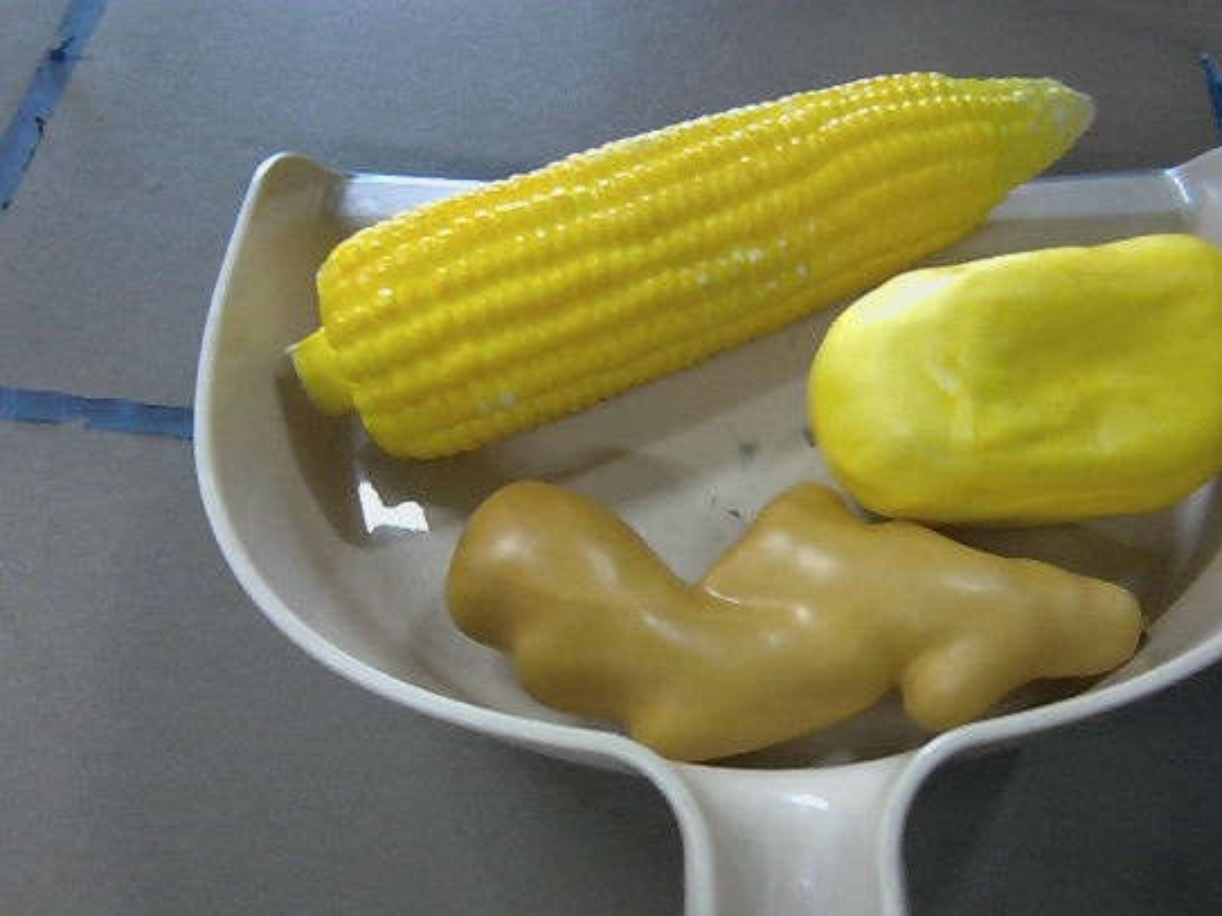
If the arm must stay on the far side of the glossy dustpan from the ginger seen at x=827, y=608, which side of the glossy dustpan should it be on, right or left?
Answer: left
If the corn slid into the ginger, which way would the ginger get knocked from the camera's view, right or left?
Answer: right
Measuring sideways from the glossy dustpan, which edge of the frame, left or right, could a ruler reach only in the longest distance?
Answer: right
